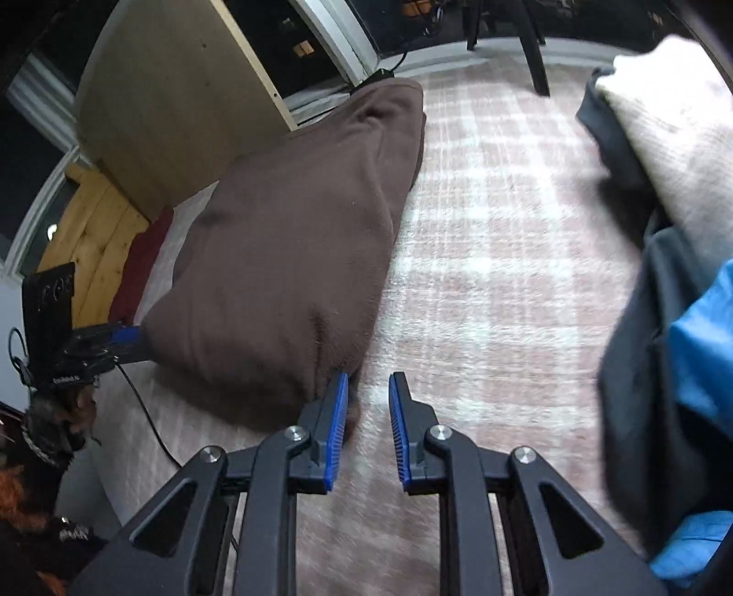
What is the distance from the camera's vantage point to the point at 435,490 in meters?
0.063

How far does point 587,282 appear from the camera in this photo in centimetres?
13.5

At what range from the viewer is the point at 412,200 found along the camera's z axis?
22.5 centimetres

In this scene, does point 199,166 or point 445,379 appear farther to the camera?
point 199,166

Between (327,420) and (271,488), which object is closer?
(271,488)

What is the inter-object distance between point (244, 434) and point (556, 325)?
0.238 meters

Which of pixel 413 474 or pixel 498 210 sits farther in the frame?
pixel 498 210

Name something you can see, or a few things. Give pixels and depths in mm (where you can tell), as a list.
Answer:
- blanket [495, 274]: 166 mm
- cream knit [677, 128]

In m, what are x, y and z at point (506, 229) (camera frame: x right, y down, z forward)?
(0.098, -0.052, 0.174)

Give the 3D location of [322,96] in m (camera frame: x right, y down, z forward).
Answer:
(-0.074, -0.352, 0.378)

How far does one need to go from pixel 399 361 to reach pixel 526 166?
0.625 ft

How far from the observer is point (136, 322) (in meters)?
0.380

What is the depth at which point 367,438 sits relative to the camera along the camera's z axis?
16.1 cm

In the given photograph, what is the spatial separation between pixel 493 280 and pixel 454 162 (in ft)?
0.412

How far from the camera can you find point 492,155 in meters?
0.208

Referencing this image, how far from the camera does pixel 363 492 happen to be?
0.147 metres

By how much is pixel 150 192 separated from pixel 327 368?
711 mm

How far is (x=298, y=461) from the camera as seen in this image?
6.6 cm
